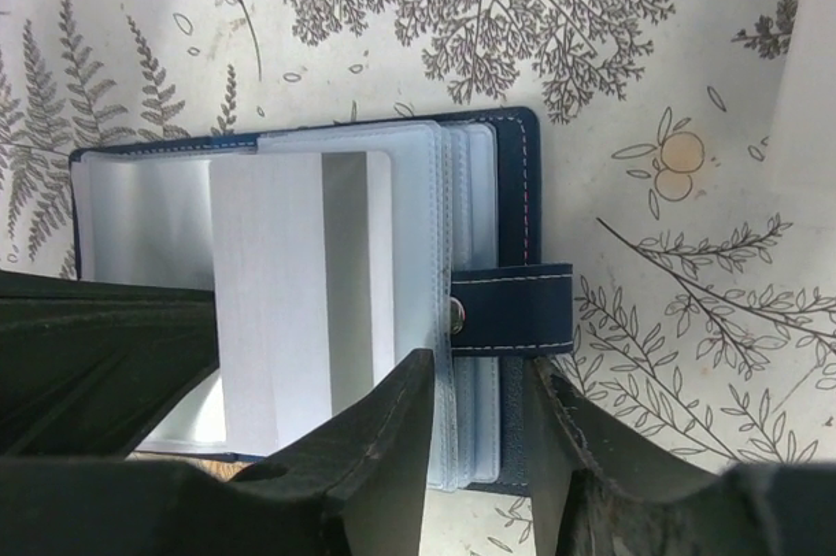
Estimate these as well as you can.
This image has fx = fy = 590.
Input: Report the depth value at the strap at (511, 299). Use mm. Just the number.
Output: 147
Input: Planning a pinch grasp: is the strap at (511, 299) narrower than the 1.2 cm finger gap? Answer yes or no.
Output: No.
